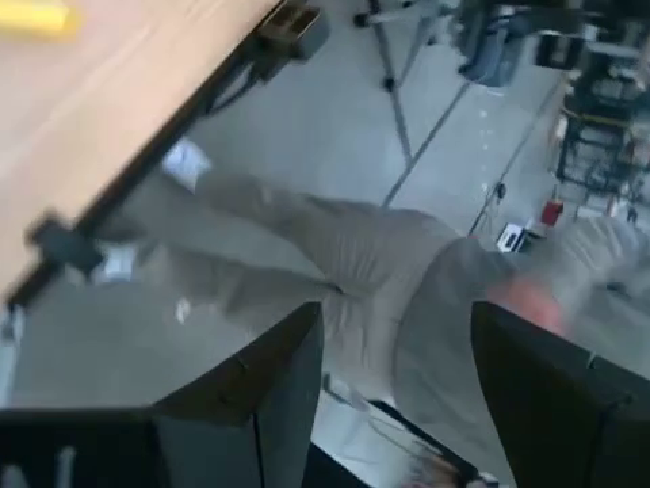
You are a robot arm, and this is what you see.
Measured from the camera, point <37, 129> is 29.7 cm away.
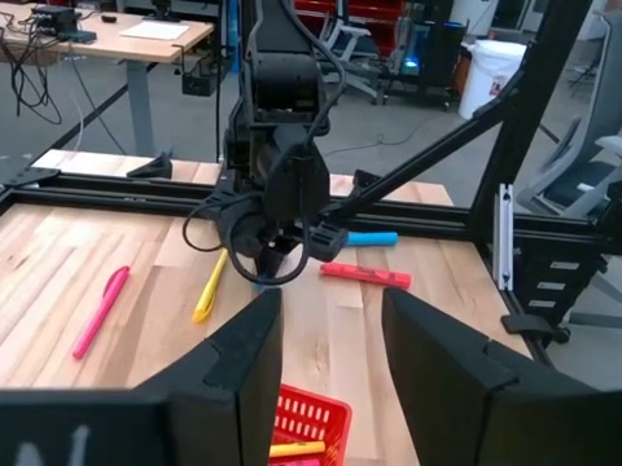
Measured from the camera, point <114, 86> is 335.9 cm away.
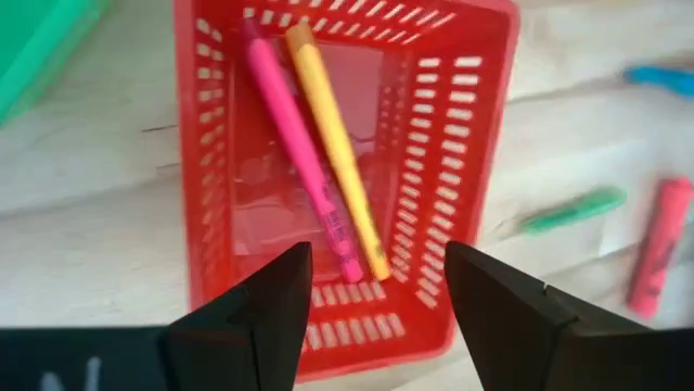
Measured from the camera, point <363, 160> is 18.3 cm away.
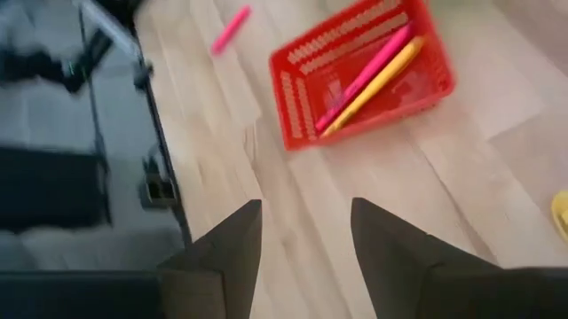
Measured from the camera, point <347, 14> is 26.5 cm away.
